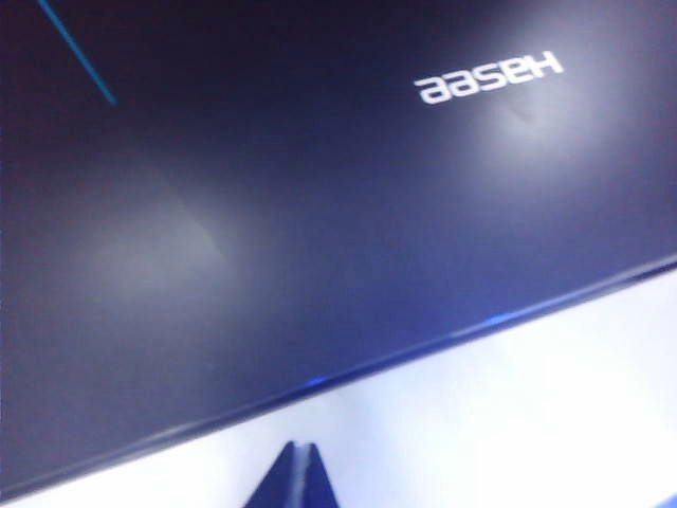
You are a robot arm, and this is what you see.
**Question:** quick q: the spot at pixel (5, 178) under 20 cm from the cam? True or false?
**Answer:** True

